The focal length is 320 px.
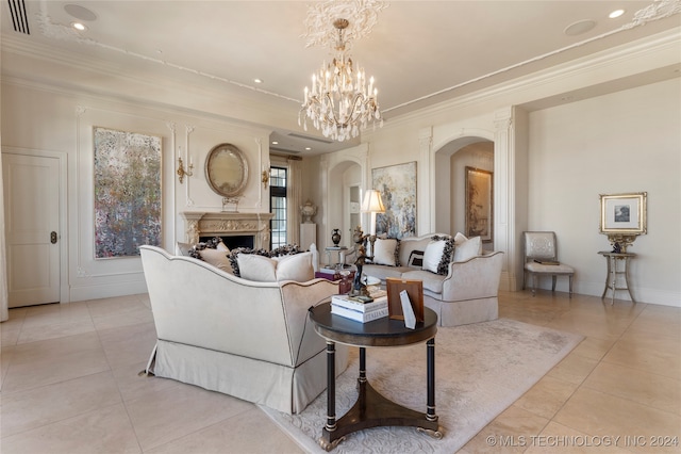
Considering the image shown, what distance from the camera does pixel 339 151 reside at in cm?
862

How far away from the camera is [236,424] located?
188cm

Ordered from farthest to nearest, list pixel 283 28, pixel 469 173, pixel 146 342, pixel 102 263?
1. pixel 469 173
2. pixel 102 263
3. pixel 283 28
4. pixel 146 342

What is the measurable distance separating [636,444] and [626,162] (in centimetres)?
456

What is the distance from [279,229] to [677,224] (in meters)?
7.77

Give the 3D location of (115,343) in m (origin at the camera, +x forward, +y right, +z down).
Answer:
(3.13, -2.17, 1.13)

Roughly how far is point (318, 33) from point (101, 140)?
12.1 ft

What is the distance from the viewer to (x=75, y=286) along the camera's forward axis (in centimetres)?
474

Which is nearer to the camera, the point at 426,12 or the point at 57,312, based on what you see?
the point at 426,12

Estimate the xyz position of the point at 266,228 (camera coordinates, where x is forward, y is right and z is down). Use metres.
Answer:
(6.83, -1.56, 0.03)

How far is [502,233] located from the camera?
5512 millimetres

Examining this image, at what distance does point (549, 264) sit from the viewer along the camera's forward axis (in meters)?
5.07

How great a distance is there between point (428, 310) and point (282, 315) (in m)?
0.87

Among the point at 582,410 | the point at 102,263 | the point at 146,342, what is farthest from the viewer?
the point at 102,263

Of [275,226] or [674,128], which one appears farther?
[275,226]

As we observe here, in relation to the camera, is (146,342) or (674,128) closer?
(146,342)

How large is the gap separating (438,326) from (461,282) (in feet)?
1.82

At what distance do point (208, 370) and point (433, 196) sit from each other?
5401 millimetres

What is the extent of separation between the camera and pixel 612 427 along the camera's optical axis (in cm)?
185

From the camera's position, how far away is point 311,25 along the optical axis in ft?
12.0

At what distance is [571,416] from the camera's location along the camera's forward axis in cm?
196

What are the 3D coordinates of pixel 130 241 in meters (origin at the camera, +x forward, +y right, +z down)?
(5.16, -3.35, 0.23)

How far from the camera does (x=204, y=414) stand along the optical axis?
1.98 m
